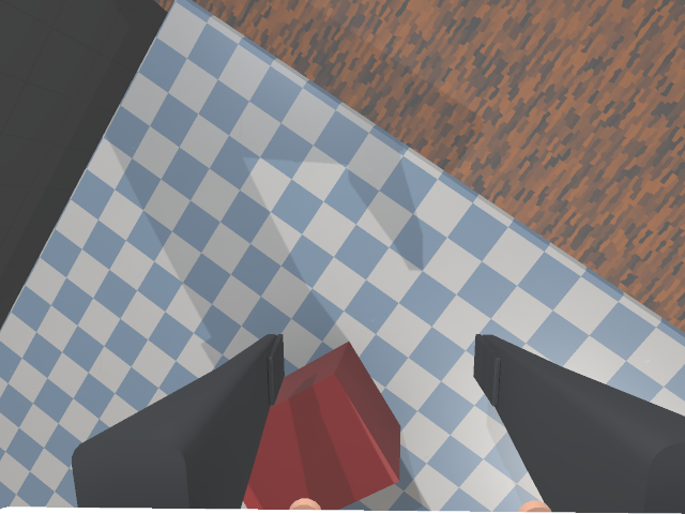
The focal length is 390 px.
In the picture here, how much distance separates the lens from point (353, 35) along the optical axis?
84.5cm

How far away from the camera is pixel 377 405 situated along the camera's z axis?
18.5 cm

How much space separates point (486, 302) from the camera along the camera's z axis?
0.19 meters

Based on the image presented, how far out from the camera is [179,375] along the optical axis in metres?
0.22

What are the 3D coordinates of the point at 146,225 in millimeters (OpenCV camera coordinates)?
(-106, -17, 211)

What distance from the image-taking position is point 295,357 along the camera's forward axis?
0.673ft

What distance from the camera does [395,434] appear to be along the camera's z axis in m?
0.19

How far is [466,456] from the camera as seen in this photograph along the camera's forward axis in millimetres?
196

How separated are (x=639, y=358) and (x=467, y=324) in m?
0.08

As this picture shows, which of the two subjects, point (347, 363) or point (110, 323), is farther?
point (110, 323)

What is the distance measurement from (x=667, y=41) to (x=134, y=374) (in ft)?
3.39

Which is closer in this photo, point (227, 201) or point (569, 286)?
point (569, 286)

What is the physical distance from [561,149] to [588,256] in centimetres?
22.8

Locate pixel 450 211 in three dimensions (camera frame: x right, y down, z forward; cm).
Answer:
(5.1, -2.2, 18.6)

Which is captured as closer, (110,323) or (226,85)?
(226,85)

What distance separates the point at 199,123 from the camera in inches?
7.92

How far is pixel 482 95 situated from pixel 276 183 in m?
0.76
